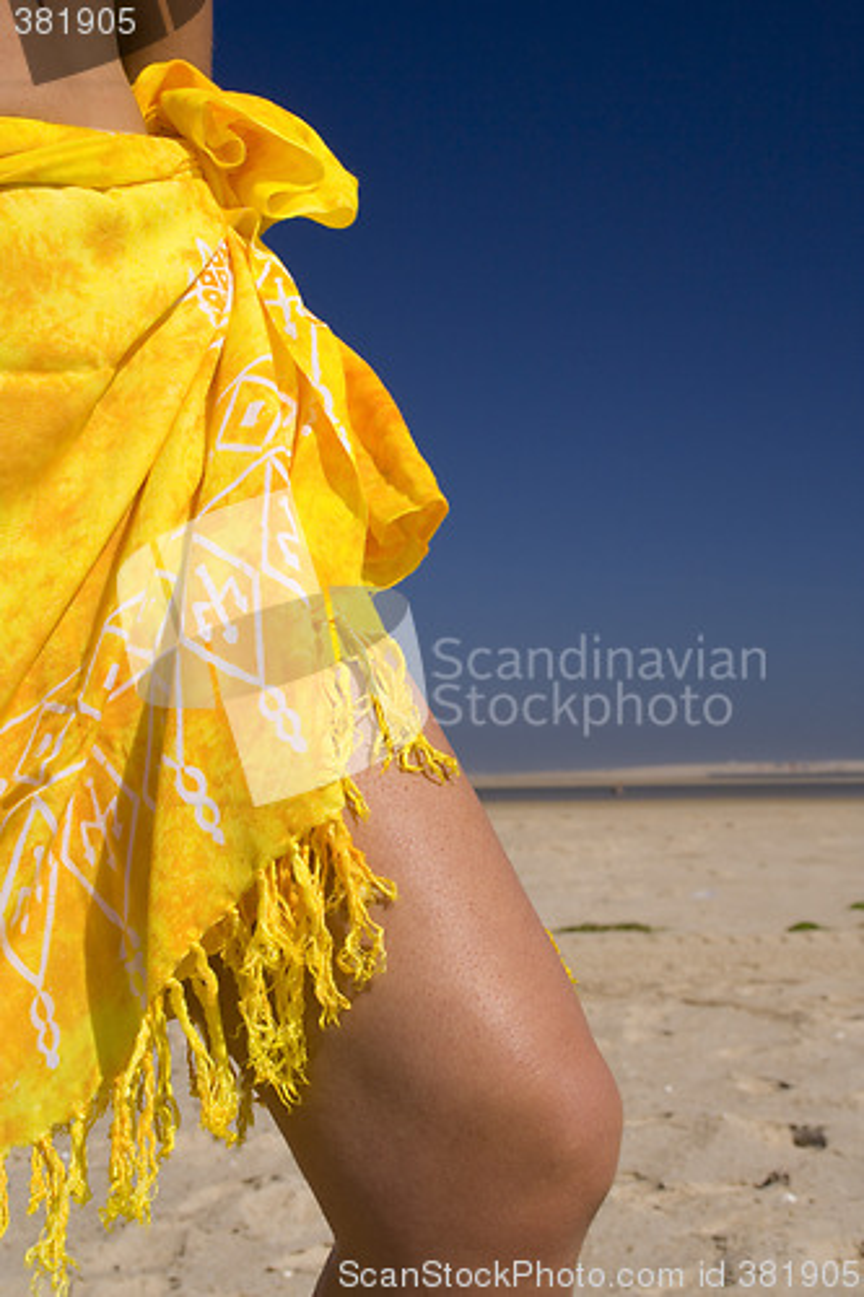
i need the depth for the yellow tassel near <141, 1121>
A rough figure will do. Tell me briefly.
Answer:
Maybe 42 in.
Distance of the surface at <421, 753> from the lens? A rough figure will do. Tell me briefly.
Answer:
About 44 in from the camera.
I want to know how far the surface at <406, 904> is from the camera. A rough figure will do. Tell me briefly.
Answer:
Approximately 42 in.
